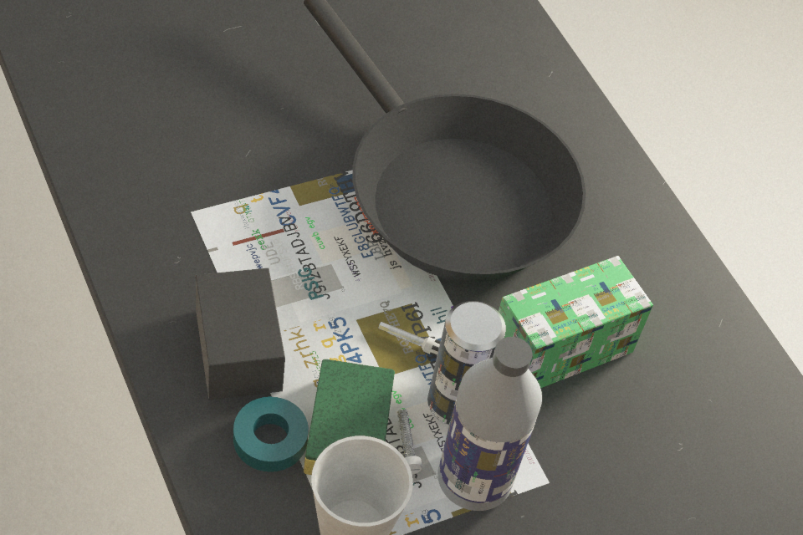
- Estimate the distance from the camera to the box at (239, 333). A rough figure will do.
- about 4 ft
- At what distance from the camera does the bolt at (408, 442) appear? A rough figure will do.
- about 4 ft
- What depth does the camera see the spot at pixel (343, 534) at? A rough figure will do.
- about 4 ft
